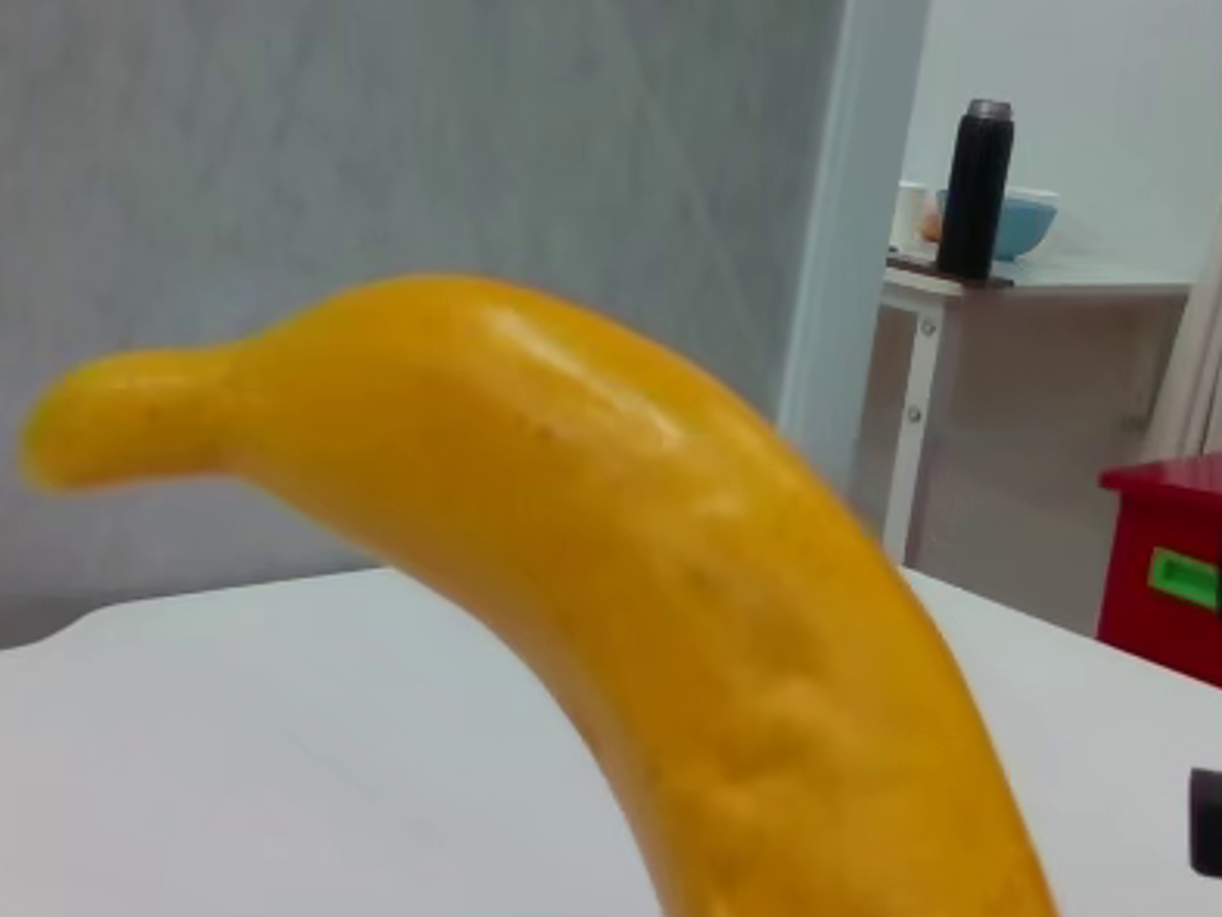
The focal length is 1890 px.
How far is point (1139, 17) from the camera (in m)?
2.433
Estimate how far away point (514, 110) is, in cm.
80.3
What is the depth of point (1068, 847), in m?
0.591
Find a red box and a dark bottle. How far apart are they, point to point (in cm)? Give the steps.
Red box: at (1180, 502), depth ≈ 183.9 cm
Dark bottle: at (984, 141), depth ≈ 210.3 cm
Gap across the image ≈ 37.3 cm
Depth gap = 210.3 − 183.9 = 26.4 cm
Total distance = √(gap across the image² + depth gap²) = √(37.3² + 26.4²) = 45.7 cm
